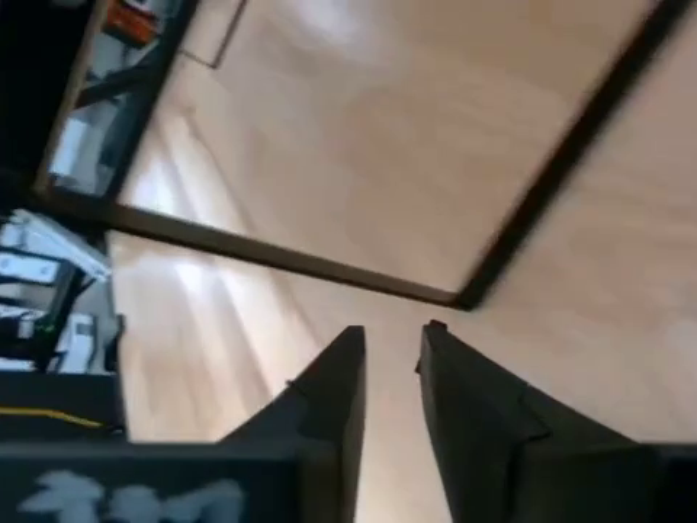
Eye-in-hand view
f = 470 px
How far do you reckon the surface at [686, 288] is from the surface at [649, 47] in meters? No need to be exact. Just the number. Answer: 0.07
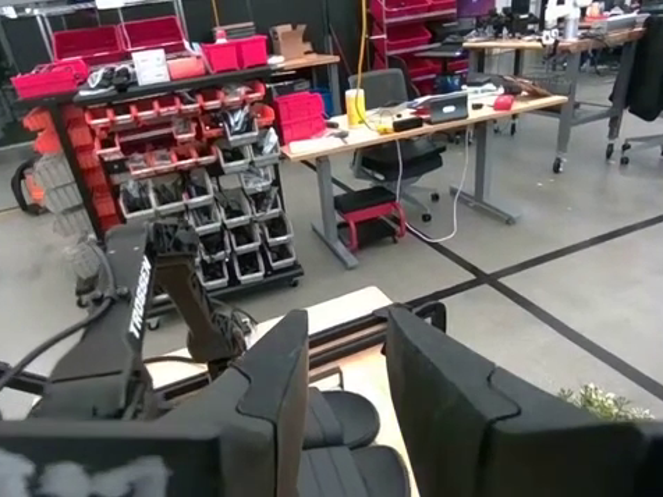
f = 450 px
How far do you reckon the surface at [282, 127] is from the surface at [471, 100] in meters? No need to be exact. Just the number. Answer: 1.16
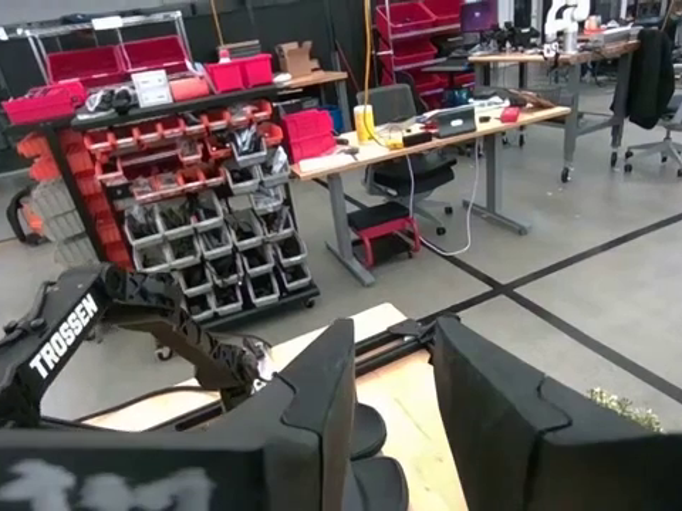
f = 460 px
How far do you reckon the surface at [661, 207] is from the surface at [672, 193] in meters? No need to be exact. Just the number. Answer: 0.28
